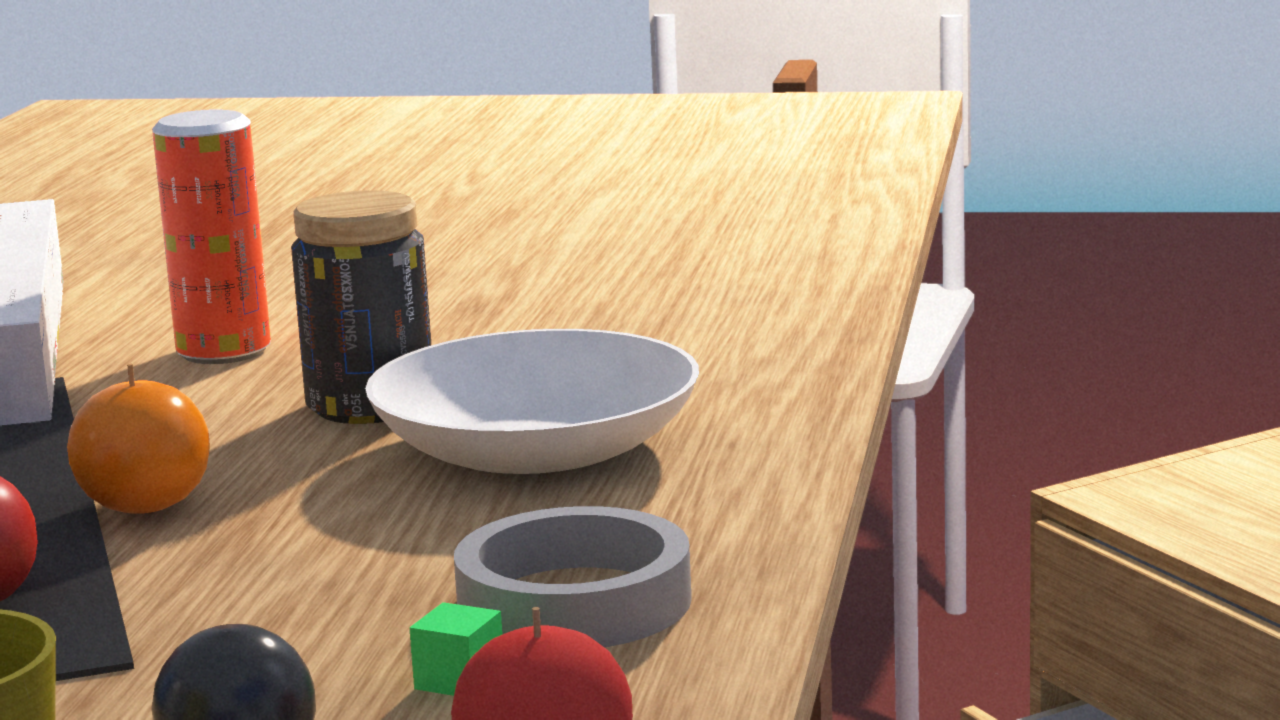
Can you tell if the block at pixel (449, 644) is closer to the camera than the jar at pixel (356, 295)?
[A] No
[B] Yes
B
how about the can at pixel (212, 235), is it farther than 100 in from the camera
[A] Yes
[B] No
B
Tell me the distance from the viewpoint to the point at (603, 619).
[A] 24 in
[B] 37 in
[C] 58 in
B
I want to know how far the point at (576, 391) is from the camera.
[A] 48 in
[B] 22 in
A
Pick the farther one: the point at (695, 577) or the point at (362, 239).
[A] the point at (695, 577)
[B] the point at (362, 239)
B
